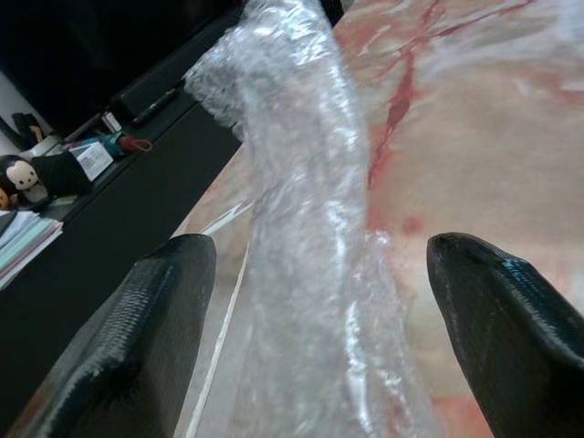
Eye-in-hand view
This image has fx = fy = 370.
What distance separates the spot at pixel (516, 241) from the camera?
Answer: 17.3 cm.
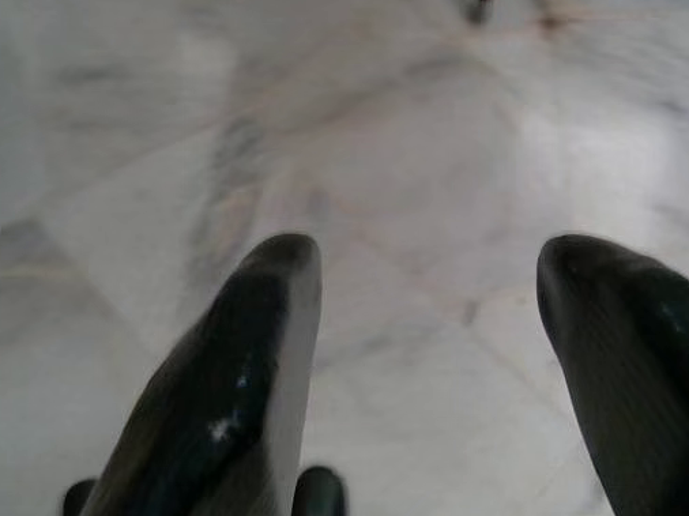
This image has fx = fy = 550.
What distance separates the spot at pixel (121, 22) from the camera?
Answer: 87.0 cm.
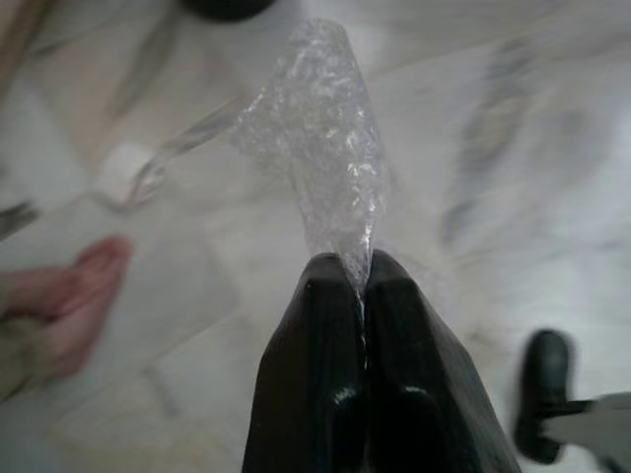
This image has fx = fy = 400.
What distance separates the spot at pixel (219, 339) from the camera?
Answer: 65.3 cm.
